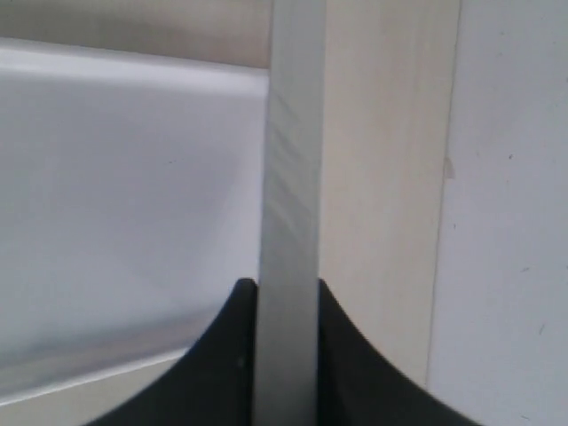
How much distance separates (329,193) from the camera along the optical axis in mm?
373

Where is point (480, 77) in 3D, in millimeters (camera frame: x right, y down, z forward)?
(192, -114, 428)

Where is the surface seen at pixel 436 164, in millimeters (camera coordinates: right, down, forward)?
(158, -31, 452)

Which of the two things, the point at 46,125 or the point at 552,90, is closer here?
the point at 46,125

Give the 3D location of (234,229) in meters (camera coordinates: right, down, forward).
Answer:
(-0.035, 0.025, 0.319)

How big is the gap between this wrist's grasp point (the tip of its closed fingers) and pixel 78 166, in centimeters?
18.8

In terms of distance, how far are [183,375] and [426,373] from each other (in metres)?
0.449

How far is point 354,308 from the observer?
0.396 meters

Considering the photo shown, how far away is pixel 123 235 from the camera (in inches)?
10.80

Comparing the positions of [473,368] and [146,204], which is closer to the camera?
[146,204]

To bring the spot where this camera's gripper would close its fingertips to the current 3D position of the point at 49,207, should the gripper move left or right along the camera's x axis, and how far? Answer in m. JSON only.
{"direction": "left", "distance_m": 0.132}

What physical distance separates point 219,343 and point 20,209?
207 mm

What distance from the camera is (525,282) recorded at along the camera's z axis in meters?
0.379

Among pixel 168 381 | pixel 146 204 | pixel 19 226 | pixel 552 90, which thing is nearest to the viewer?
pixel 168 381

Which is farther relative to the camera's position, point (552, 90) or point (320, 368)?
point (552, 90)

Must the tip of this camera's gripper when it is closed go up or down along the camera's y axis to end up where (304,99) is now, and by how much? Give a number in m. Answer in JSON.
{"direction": "up", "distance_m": 0.051}

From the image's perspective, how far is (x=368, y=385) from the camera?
0.229 ft

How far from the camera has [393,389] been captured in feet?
0.225

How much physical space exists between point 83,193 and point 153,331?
10.1 centimetres

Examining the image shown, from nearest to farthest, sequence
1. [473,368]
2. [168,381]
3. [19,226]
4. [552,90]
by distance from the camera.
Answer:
[168,381] → [19,226] → [552,90] → [473,368]

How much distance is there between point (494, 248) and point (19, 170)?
0.381m

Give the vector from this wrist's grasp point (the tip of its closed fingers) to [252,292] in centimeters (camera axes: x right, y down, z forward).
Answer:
(-0.7, -0.8, -1.4)

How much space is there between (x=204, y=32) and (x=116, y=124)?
0.296 ft

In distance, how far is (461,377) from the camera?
426 mm

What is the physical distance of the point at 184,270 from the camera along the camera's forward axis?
0.298 m

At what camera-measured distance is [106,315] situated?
0.896 ft

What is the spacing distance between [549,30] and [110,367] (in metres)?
0.427
